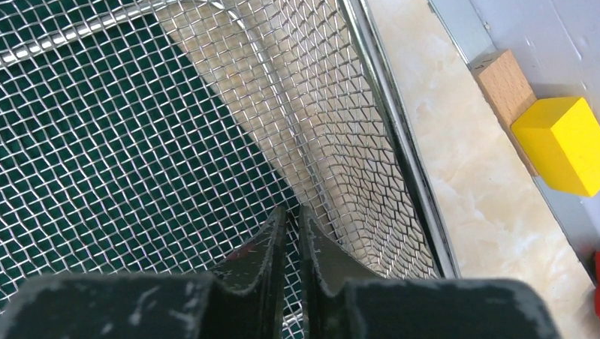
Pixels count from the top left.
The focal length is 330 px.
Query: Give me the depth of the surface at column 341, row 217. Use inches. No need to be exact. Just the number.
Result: 6
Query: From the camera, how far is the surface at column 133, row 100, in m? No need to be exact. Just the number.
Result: 0.14
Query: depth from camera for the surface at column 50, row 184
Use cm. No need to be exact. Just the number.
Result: 13
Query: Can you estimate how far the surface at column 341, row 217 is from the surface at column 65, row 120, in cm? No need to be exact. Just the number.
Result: 13
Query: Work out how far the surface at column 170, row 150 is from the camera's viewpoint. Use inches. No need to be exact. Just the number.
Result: 6
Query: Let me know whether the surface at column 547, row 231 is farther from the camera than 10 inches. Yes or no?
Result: No.
